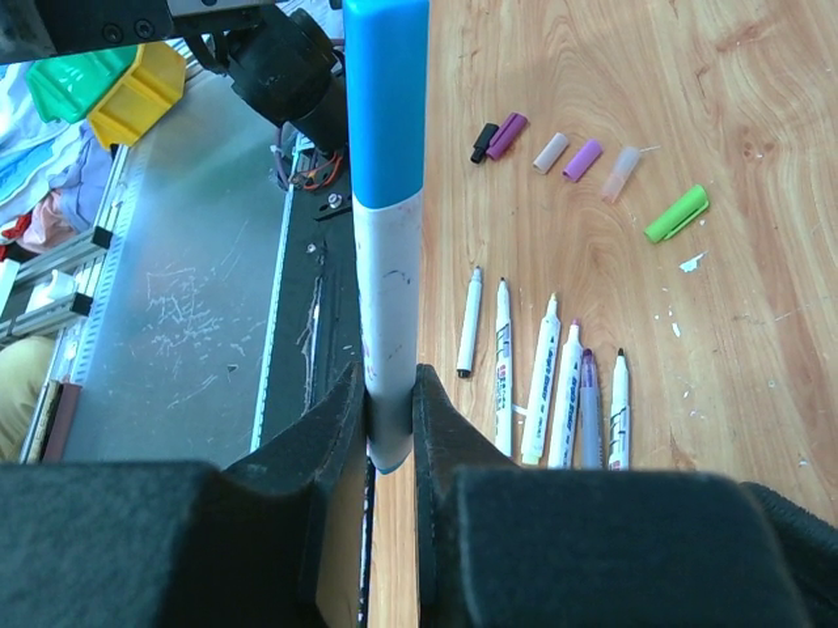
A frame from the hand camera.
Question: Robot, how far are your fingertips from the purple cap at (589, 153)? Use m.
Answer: The distance separating the purple cap at (589, 153) from the fingertips is 0.282 m.

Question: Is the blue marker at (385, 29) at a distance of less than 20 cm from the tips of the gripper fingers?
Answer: Yes

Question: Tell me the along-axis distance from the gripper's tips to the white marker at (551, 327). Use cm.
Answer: The approach depth from the fingertips to the white marker at (551, 327) is about 12.3 cm.

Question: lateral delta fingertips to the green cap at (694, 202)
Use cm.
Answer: To line the gripper up with the green cap at (694, 202), it needs to move 17.6 cm to the right.

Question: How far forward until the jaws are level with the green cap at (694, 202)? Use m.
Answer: Moving straight along its axis, the tool tip reaches the level of the green cap at (694, 202) after 0.167 m.

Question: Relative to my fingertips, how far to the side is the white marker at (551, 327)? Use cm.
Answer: The TCP must translate sideways to align with the white marker at (551, 327), by 9.5 cm to the right.

